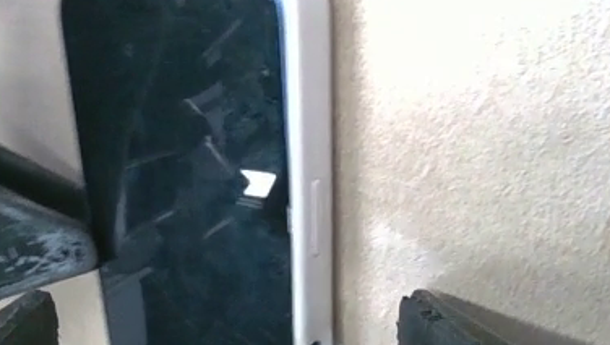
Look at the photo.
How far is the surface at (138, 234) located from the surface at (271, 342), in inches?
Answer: approximately 1.9 in
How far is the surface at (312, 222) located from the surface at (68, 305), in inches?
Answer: approximately 5.6 in
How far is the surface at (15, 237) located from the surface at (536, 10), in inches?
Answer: approximately 5.3 in
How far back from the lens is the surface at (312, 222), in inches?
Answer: approximately 6.1 in
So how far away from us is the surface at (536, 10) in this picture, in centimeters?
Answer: approximately 12.5 cm
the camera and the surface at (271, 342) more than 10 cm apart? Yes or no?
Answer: yes
